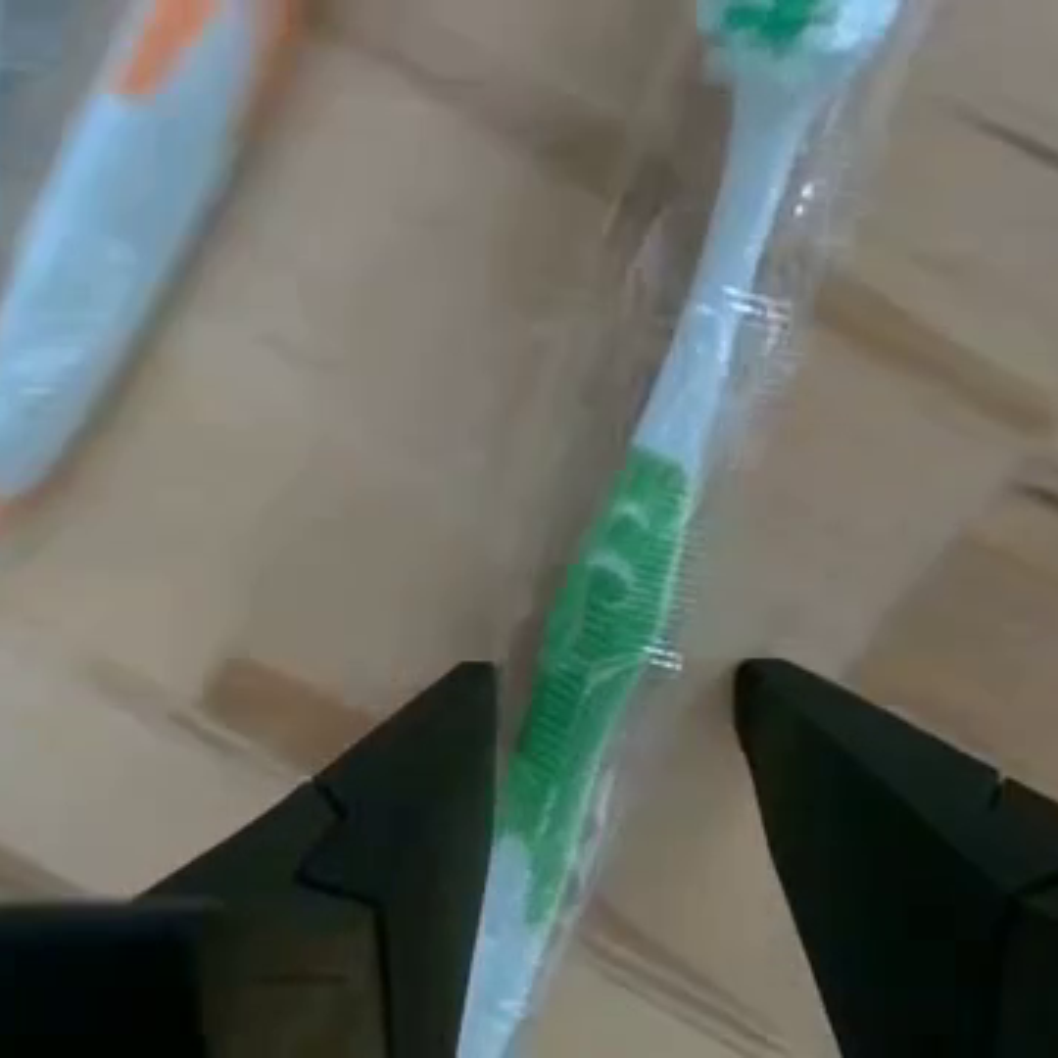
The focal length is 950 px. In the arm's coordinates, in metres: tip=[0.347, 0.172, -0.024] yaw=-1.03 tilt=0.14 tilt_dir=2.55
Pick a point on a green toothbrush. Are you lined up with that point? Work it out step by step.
Green toothbrush: pixel (603, 615)
Where the gripper would land: (644, 690)
Error right in the picture: about -0.004 m
Error up in the picture: about 0.019 m
Picture right, in the arm's axes = (cos(yaw), sin(yaw)) = (cos(-1.03), sin(-1.03)) = (0.515, -0.857)
Picture up, in the arm's axes = (-sin(yaw), cos(yaw)) = (0.857, 0.515)
Move = error right * picture right + error up * picture up = -0.004 * (0.515, -0.857) + 0.019 * (0.857, 0.515) = (0.014, 0.013) m
New position = tip + move = (0.347, 0.172) + (0.014, 0.013) = (0.361, 0.185) m
Length of the move = sqrt(0.014^2 + 0.013^2) = 0.019 m
Lined up (within 0.02 m)? 0.019 < 0.02, so yes
